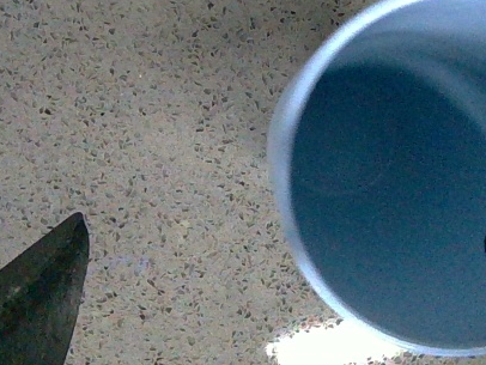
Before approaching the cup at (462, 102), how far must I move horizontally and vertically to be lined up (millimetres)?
62 mm to the right; 2 mm up
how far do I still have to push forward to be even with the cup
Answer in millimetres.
57 mm
